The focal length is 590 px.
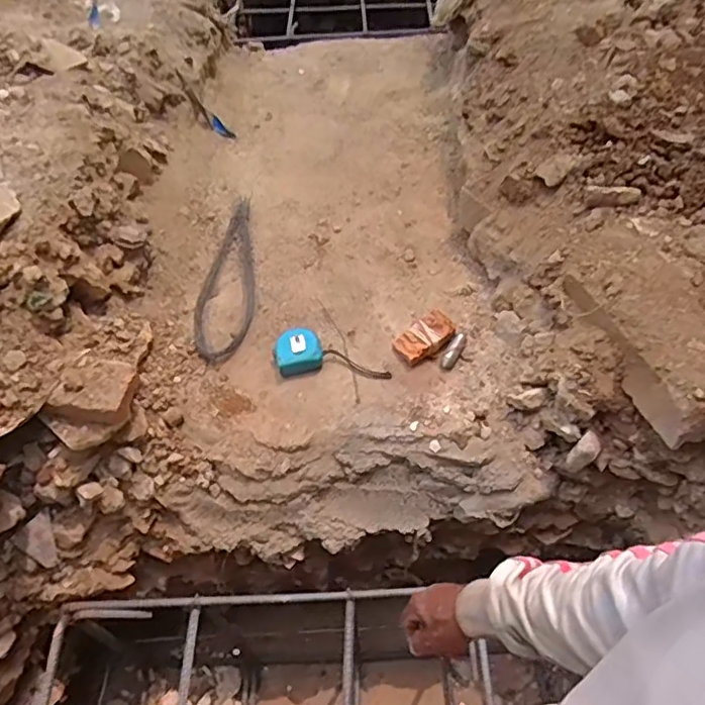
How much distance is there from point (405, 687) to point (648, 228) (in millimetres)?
1081

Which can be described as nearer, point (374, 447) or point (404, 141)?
point (374, 447)

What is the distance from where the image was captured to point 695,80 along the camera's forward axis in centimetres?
104.9

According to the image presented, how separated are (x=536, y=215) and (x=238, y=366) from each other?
0.587 metres

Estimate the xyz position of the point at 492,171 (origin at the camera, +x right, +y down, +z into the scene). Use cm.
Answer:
(26.1, -33.9, 110.9)

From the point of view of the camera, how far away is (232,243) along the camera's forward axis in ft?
4.031

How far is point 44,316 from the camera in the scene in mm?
889

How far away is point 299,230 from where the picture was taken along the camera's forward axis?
48.96 inches

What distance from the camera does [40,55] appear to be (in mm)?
1268

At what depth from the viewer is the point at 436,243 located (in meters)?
1.205

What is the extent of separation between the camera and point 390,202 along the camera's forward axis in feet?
4.269

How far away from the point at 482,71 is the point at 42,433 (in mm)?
1083

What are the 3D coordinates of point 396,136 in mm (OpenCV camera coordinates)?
(108, -530, 1457)

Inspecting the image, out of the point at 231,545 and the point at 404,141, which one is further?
the point at 404,141

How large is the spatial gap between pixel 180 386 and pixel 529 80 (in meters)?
0.868

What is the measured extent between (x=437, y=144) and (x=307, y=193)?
0.354 m

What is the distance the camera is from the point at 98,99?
3.982 ft

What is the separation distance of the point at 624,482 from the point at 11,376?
95.7 cm

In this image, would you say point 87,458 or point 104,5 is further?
point 104,5

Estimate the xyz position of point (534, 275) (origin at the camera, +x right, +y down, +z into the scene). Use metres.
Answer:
(0.309, -0.131, 1.007)

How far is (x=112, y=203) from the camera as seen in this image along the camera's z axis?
3.447 ft

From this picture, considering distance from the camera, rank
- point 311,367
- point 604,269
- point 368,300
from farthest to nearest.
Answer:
1. point 368,300
2. point 311,367
3. point 604,269

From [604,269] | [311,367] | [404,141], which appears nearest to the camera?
[604,269]
